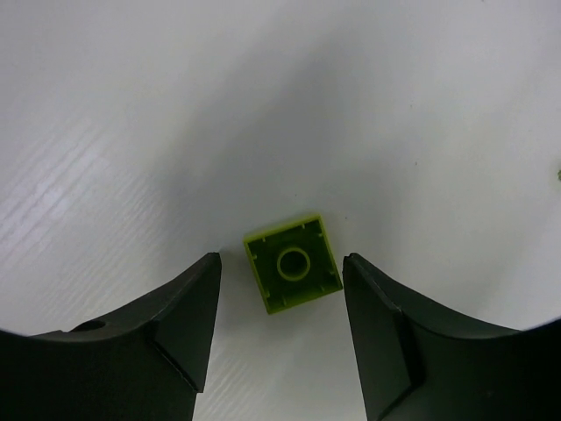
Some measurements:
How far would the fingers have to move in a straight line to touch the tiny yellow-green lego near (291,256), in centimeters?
1.2cm.

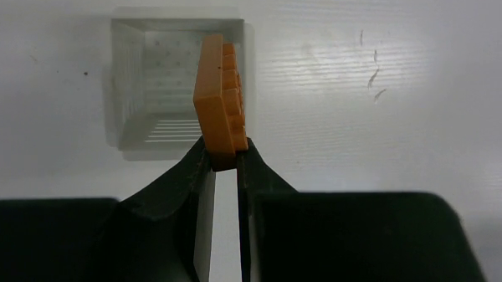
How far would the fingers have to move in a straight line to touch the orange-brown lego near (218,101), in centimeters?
4.2cm.

